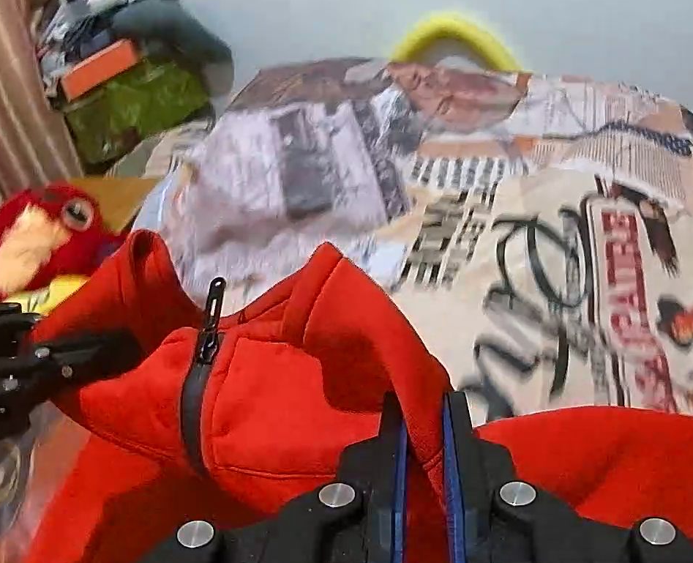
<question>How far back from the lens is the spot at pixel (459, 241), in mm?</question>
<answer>426 millimeters.</answer>
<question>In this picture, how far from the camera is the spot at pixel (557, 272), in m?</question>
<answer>0.362 meters.</answer>
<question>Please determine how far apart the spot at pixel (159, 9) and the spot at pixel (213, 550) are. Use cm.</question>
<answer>167.6 centimeters.</answer>
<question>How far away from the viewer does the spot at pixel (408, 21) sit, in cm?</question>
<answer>118.1 centimeters.</answer>
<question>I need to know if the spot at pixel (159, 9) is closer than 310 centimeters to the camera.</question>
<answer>Yep.</answer>
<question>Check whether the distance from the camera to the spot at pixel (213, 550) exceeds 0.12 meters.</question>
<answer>Nope.</answer>
